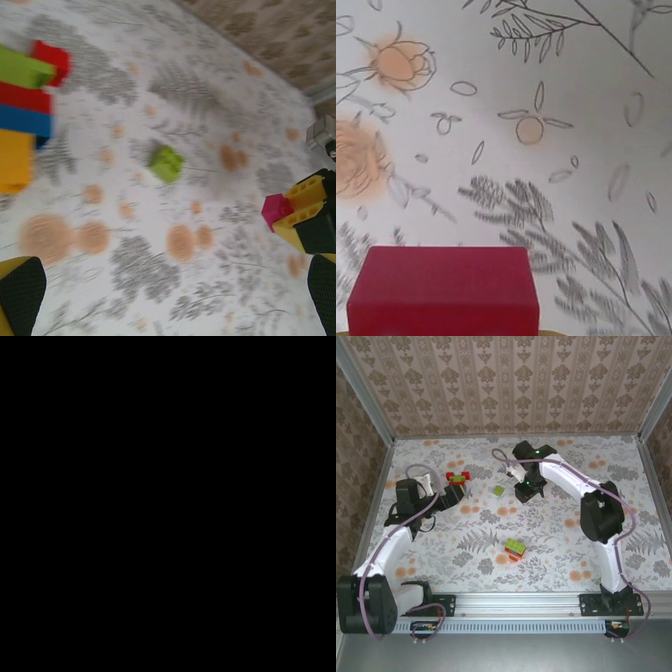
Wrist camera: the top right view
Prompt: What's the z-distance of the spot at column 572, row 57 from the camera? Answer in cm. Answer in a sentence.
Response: Relative to the camera, the spot at column 572, row 57 sits at a depth of 15.1 centimetres.

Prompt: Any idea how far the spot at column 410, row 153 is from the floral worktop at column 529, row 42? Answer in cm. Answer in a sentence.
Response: A string stretched from the spot at column 410, row 153 to the floral worktop at column 529, row 42 would measure 5.3 centimetres.

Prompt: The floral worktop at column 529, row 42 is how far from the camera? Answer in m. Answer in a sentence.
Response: The distance between the lens and the floral worktop at column 529, row 42 is 0.149 metres.

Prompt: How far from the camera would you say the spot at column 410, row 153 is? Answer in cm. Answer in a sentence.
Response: The camera is separated from the spot at column 410, row 153 by 15.6 centimetres.

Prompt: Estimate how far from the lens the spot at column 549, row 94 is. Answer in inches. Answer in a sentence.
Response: In camera coordinates, the spot at column 549, row 94 has a depth of 6.0 inches.

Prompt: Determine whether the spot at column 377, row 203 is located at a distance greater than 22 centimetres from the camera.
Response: No

